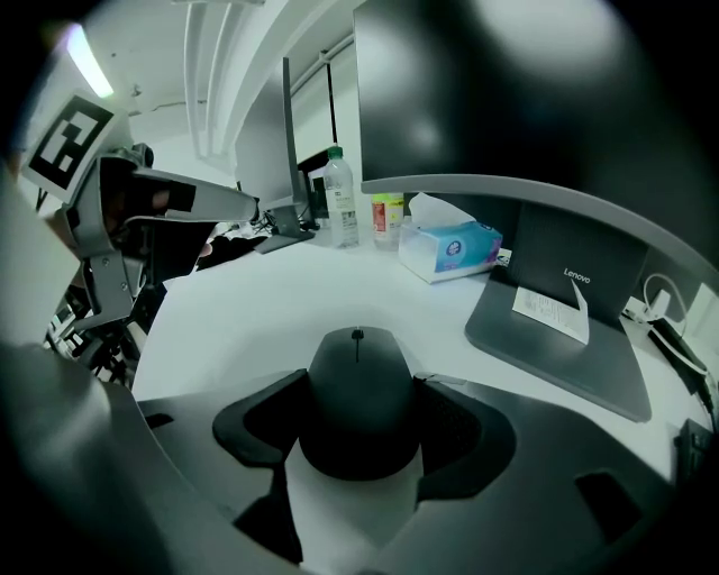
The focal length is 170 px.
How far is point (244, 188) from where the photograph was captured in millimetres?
538

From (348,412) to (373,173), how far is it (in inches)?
9.07

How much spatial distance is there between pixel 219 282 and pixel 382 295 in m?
0.337

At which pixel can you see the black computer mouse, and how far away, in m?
(357,405), 0.078 m

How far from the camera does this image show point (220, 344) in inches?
5.81

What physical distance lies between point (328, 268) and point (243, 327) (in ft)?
0.533

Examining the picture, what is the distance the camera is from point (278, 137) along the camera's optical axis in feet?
0.818

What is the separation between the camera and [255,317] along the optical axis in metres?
0.186

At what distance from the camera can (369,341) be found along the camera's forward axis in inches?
4.58

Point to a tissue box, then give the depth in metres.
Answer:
[451, 248], 0.187 metres

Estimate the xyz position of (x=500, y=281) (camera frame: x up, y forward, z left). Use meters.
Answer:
(0.009, 0.185, -0.182)

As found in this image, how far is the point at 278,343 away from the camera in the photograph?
0.486 feet

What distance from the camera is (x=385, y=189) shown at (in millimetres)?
179

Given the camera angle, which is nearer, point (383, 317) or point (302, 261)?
point (383, 317)

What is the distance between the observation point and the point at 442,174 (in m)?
0.130

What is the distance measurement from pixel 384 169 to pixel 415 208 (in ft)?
0.327

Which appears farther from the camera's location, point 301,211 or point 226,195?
point 301,211

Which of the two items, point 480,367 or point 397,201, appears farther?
point 397,201

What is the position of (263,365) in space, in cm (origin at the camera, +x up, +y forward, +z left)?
(-6.6, 12.6, 8.3)
